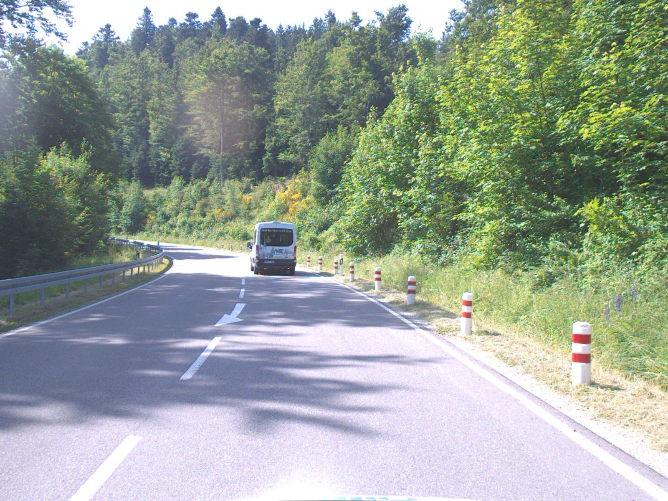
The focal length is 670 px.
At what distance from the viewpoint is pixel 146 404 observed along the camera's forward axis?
6.54 metres

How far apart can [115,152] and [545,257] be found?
5922cm

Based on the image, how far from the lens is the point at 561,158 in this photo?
1741 cm

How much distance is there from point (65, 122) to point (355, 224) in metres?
35.9

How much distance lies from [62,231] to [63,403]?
31.7 m

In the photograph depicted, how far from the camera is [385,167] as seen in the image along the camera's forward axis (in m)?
32.2

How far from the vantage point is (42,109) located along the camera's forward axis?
198ft

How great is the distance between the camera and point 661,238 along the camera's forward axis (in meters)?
12.4

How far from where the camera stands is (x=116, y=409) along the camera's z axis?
6381 millimetres

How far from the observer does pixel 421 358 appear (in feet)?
31.3

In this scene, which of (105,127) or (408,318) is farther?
(105,127)

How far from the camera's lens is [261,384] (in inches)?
300

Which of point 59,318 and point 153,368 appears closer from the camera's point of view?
point 153,368

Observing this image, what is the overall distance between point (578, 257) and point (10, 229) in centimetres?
2700

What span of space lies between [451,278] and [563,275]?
20.0ft

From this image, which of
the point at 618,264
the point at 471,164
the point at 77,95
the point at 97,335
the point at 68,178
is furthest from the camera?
the point at 77,95

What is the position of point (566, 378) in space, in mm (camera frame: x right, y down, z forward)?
(2649, 1385, 7696)

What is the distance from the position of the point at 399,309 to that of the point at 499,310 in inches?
99.1

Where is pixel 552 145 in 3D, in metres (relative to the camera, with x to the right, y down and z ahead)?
(6.18, -2.84, 19.13)

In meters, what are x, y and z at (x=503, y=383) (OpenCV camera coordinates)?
(1.96, 1.47, 7.84)

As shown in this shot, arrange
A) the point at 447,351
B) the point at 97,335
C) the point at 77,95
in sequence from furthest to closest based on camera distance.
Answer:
the point at 77,95 → the point at 97,335 → the point at 447,351

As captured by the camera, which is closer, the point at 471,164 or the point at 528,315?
the point at 528,315

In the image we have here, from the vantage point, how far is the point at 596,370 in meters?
8.89
